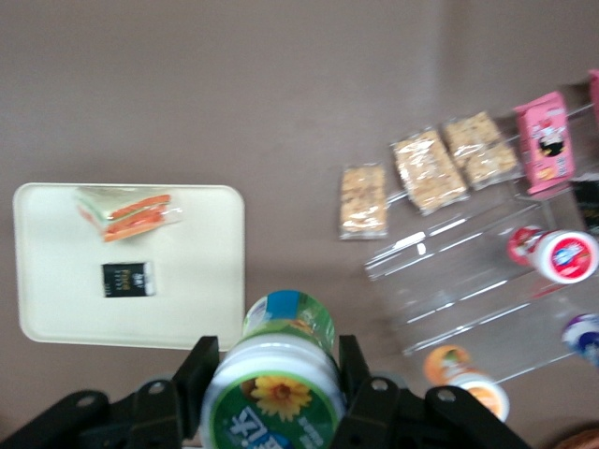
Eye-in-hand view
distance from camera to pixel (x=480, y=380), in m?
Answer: Approximately 0.336 meters.
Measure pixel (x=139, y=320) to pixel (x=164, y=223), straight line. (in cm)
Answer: About 16.9 centimeters apart.
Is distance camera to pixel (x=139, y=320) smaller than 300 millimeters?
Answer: No
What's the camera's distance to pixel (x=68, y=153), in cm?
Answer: Pixel (x=68, y=153) sits about 58.0 centimeters away.
